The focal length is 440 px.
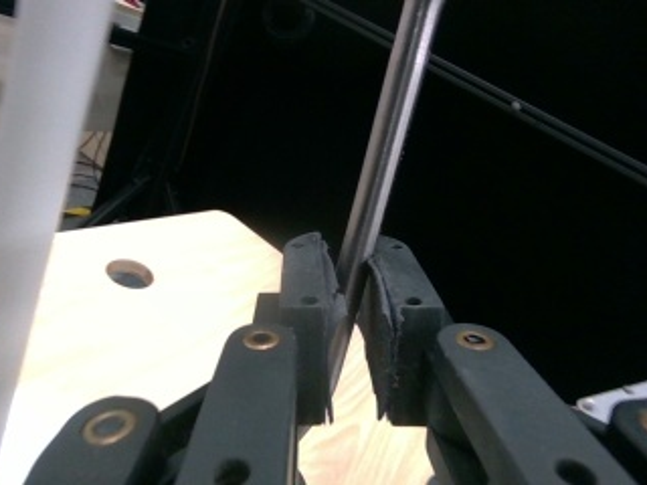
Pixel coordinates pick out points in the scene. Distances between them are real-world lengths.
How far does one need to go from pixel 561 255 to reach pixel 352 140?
62.2cm

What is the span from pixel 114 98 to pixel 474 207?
139.1 centimetres

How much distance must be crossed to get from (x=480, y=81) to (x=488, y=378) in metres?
1.157

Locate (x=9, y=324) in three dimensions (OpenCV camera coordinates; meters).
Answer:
(-0.097, 0.025, 0.129)

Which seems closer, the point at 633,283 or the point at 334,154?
the point at 633,283

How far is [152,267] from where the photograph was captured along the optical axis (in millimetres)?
481

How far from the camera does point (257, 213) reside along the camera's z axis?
145.8cm

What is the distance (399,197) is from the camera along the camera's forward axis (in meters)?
1.232

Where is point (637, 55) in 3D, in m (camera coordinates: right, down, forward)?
(0.675, -0.403, 0.972)

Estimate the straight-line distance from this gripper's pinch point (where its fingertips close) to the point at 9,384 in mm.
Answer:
123

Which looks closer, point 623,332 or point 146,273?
point 146,273

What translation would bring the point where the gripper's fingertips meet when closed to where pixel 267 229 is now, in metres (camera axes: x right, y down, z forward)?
(-0.191, -0.051, 1.341)

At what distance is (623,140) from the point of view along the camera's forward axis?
1.006 meters

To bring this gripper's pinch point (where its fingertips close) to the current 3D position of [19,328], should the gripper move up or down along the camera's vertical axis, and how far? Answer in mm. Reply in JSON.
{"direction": "down", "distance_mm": 20}

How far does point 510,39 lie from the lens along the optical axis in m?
1.061

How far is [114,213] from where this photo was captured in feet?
4.567

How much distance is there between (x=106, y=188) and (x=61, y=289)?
1142 mm

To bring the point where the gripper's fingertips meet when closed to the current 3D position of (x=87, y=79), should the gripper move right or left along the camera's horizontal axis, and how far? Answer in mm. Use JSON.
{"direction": "left", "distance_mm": 62}

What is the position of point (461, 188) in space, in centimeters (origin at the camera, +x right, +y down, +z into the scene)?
(35.8, -13.9, 115.8)

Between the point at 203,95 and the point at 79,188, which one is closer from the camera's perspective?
the point at 203,95

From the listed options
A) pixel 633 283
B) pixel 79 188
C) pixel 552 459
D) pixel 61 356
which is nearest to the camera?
pixel 552 459

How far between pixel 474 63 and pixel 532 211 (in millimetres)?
392

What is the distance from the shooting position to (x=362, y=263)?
0.333 feet

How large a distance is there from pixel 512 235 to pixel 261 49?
914 millimetres

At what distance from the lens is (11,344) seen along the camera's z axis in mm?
135

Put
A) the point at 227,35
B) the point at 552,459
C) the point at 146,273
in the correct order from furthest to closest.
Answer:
the point at 227,35, the point at 146,273, the point at 552,459

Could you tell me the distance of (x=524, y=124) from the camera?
3.508ft
